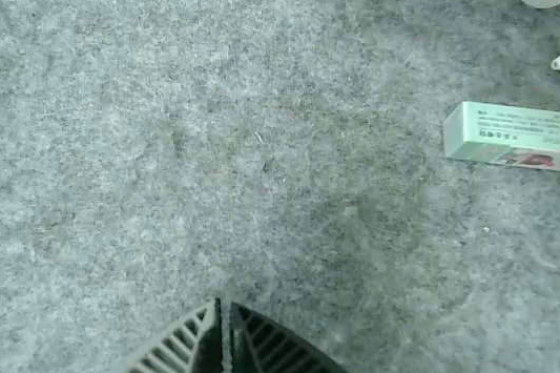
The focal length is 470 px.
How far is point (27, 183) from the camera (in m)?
0.166
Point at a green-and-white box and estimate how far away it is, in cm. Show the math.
Position in the image: (521, 139)
Opposite edges: (518, 166), (524, 108)
Apparent size = √((524 - 518)² + (166 - 108)²) = 58 px
Physical size ≈ 2.1 cm
Depth = focal length × physical size / apparent size = 470 × 2.1 / 58 = 17.0 cm
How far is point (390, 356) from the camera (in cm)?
15.7
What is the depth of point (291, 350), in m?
0.106
